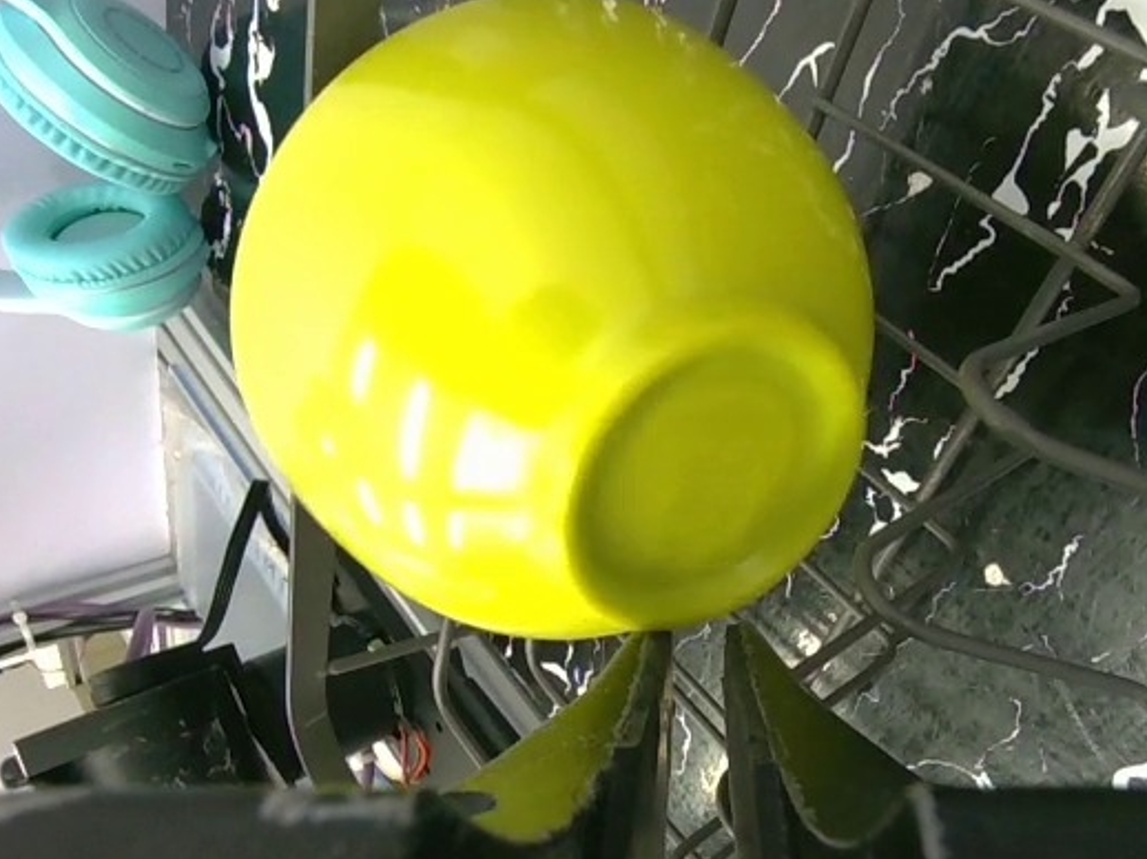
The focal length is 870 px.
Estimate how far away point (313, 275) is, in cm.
11.0
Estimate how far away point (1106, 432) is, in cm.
17.6
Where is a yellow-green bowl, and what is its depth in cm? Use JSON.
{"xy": [552, 317], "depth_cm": 10.2}
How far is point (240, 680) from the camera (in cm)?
38.0
